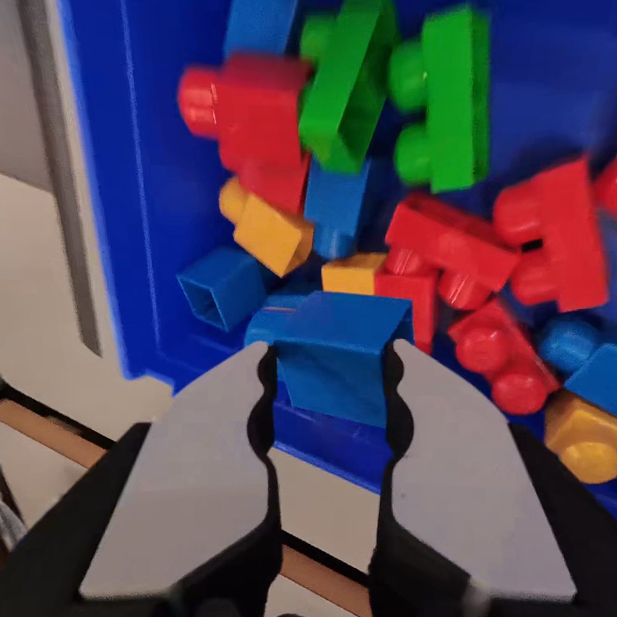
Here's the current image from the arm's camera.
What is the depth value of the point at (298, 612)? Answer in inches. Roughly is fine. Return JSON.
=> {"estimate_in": 17}
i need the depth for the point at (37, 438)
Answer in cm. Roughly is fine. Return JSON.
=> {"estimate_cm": 52}
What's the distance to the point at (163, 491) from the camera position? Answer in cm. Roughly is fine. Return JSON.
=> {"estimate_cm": 7}
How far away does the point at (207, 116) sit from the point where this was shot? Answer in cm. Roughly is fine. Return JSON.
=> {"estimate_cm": 21}
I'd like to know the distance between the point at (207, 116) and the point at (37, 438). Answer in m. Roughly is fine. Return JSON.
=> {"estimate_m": 0.48}
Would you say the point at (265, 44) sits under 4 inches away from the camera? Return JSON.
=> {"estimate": false}
